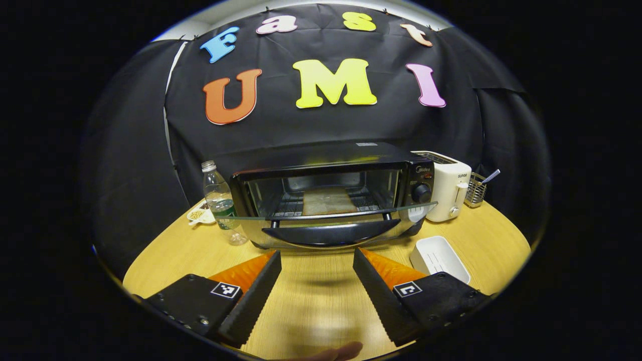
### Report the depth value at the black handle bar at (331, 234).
Approximately 15 centimeters.

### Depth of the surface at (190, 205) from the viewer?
Approximately 69 centimeters.

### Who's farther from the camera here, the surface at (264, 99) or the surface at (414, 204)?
The surface at (264, 99).

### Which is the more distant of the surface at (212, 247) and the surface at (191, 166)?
The surface at (191, 166).

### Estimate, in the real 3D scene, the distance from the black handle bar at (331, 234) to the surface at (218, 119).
Approximately 75 centimeters.

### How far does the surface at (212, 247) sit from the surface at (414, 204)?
Approximately 45 centimeters.

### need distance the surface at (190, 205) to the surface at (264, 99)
Approximately 75 centimeters.

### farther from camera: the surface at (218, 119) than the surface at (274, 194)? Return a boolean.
True

